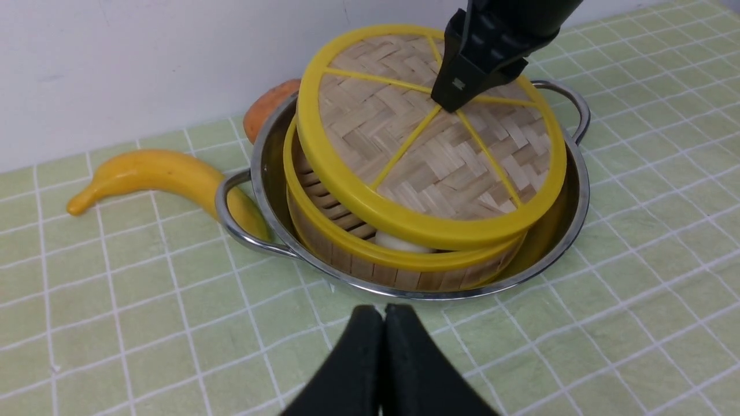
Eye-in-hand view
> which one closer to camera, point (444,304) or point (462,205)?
Between point (444,304) and point (462,205), the one closer to the camera is point (462,205).
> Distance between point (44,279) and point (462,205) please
A string stretched from point (44,279) to point (462,205) would measure 33.0 centimeters.
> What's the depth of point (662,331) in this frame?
The camera's distance to point (662,331) comes out to 42.0 centimeters.
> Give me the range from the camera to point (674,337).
In this image, the depth of point (674,337) is roughly 41.8 centimeters.
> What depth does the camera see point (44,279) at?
Point (44,279) is at a depth of 41.4 centimeters.
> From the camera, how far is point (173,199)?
Relative to the camera, point (173,199) sits at a depth of 47.1 centimeters.
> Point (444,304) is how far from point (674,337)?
Straight-line distance, point (674,337) to point (444,304): 18.4 centimeters.
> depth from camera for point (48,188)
Point (48,188) lies at roughly 47.3 centimeters from the camera.
